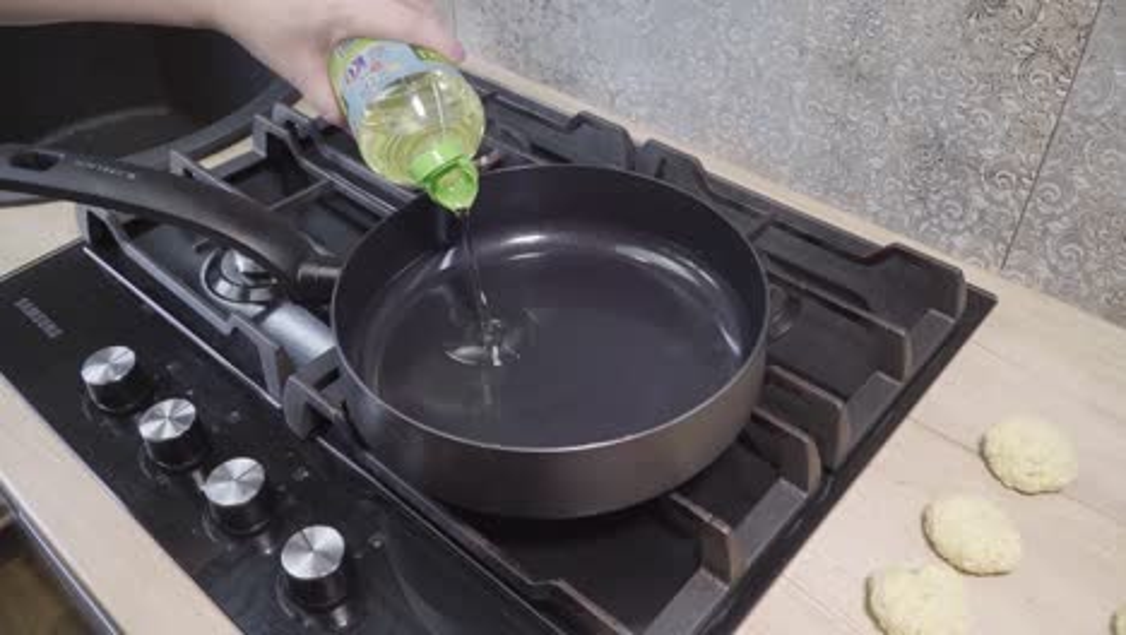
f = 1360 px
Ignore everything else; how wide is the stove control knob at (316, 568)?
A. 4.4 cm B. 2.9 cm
A
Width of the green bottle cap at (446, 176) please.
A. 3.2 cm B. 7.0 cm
A
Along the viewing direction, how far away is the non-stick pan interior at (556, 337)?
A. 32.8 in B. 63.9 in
A
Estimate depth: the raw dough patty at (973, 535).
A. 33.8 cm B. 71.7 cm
B
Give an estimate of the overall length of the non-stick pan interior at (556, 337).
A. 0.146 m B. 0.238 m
B
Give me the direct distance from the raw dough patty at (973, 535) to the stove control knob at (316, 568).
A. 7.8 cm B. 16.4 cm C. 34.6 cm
C
